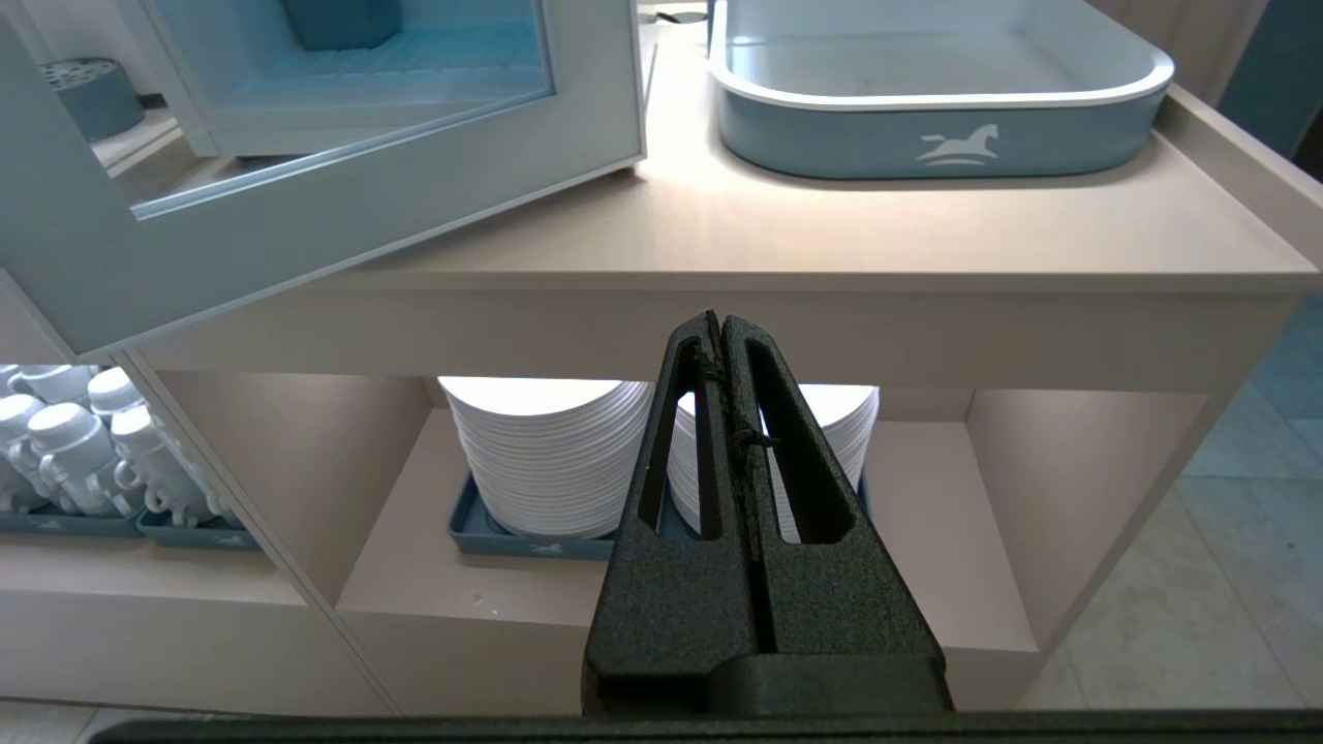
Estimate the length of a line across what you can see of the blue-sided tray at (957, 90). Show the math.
Actual span ≈ 31.9 cm
Endpoints: (712, 90), (1167, 90)
Span in the image = 1167 − 712 = 455 px
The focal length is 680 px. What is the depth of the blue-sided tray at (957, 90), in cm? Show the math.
Depth = focal length × actual span / span in the image = 680 × 31.9 / 455 = 47.7 cm
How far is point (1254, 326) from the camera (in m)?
0.428
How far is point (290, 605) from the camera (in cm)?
81.2
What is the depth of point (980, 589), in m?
0.785
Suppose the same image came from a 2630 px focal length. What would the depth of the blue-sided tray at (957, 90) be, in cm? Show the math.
Depth = focal length × actual span / span in the image = 2630 × 31.9 / 455 = 184.4 cm
